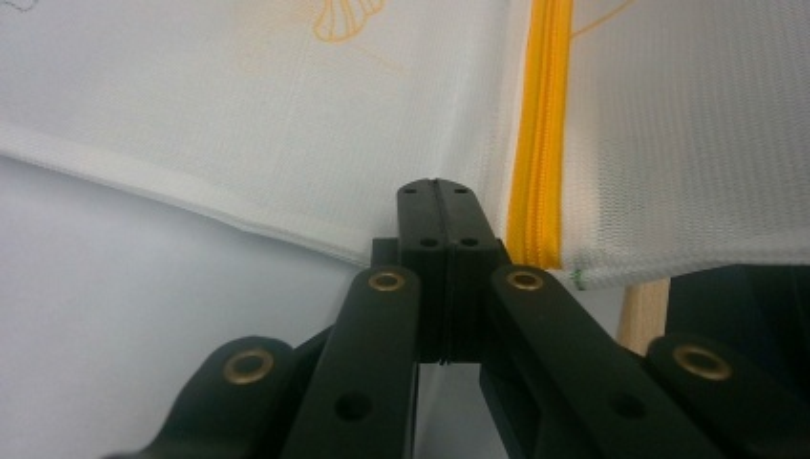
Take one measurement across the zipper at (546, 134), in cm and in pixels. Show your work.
Physical size ≈ 1.2 cm
Endpoints: (518, 133), (562, 135)
Apparent size = √((562 − 518)² + (135 − 133)²) = 44 px
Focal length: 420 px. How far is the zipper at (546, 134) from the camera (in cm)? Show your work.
Depth = focal length × physical size ÷ apparent size = 420 × 1.2 ÷ 44 = 11.5 cm
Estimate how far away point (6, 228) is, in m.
0.105
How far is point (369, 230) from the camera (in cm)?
10.1
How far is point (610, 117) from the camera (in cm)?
11.0
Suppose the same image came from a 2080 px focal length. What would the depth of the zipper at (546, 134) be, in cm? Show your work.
Depth = focal length × physical size ÷ apparent size = 2080 × 1.2 ÷ 44 = 56.7 cm
